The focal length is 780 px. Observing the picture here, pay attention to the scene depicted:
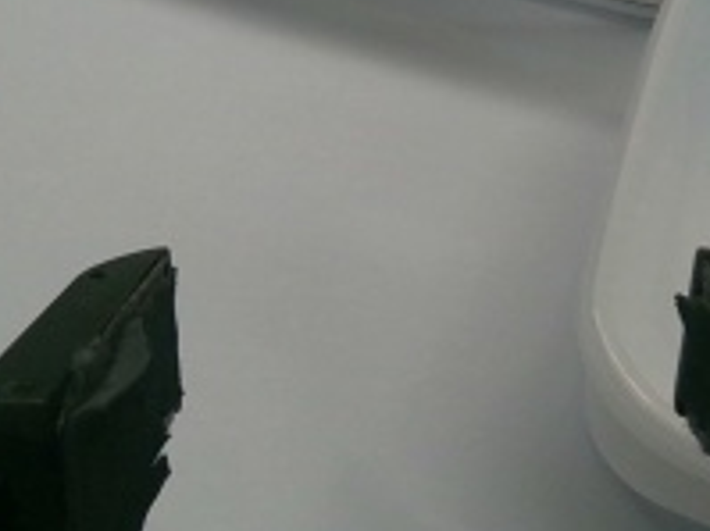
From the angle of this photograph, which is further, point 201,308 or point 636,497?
point 201,308

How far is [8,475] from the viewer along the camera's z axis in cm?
6.7

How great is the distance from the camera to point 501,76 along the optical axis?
245 millimetres

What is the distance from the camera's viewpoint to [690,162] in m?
0.216

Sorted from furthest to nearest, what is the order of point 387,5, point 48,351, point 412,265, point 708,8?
1. point 387,5
2. point 412,265
3. point 708,8
4. point 48,351

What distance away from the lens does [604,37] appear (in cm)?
24.4

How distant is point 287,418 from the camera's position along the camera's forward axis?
20.7cm

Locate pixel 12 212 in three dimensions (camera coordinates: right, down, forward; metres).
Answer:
(-0.114, -0.018, 0.259)

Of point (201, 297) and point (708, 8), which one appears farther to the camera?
point (201, 297)

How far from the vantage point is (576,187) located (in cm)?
22.2

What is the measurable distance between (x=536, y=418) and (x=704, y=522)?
44mm

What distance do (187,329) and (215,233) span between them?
32 mm

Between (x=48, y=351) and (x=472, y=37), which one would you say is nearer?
(x=48, y=351)

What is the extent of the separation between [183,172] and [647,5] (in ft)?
0.510

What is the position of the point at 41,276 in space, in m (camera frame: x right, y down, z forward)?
(-0.099, 0.003, 0.245)

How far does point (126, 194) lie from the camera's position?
9.96 inches

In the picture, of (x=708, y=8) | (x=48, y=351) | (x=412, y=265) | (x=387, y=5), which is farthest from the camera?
(x=387, y=5)

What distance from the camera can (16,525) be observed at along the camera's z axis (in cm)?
6.8

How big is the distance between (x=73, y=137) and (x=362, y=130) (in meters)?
0.103

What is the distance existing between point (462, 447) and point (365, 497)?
0.088ft

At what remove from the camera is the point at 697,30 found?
6.69 inches

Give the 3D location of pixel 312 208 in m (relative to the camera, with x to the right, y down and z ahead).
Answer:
(-0.013, -0.017, 0.237)

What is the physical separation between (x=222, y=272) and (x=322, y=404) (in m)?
0.053
